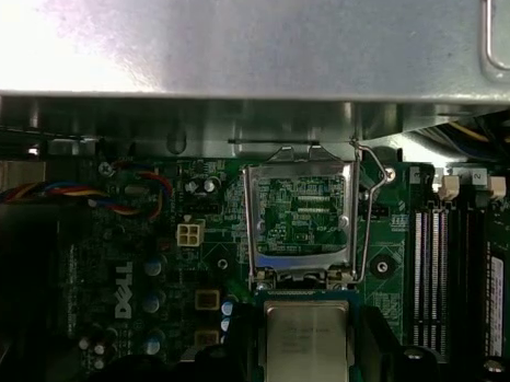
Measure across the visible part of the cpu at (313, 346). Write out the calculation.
True size ~ 3.0 cm
Edge pixels: (266, 346), (350, 346)
Size in the image = 350 - 266 = 84 px
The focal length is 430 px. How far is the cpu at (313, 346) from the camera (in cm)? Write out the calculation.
Distance = focal length * true size / size in the image = 430 * 3.0 / 84 = 15.4 cm
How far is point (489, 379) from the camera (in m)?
0.100
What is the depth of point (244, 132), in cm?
15.5
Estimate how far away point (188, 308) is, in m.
0.202
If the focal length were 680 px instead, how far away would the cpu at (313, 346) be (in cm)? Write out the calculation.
Distance = focal length * true size / size in the image = 680 * 3.0 / 84 = 24.3 cm
